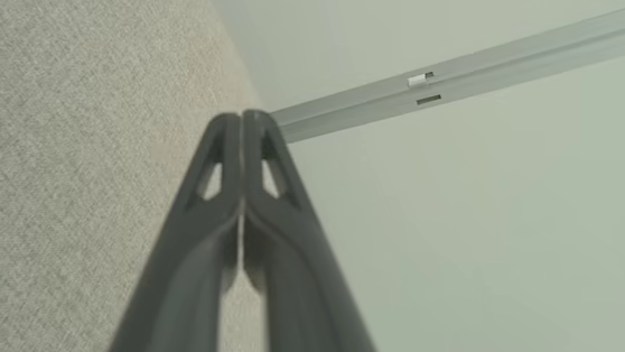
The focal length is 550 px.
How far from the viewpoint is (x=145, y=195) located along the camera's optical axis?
0.253m

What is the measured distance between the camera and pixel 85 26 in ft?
0.768

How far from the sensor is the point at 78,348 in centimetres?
19.8

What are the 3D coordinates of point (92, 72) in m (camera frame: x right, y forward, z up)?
(-0.099, 0.233, 0.046)

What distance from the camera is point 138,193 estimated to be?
24.8 centimetres

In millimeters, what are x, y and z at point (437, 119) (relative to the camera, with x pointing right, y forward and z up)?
(163, 756, 77)

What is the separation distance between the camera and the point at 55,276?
7.57 inches

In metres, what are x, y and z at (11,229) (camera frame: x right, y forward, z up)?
(-0.102, 0.177, -0.019)

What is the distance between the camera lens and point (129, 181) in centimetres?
24.3

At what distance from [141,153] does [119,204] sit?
0.108 feet

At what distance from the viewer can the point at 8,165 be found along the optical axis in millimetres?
179

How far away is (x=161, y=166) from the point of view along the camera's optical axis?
27.1 cm

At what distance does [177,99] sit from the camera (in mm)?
305
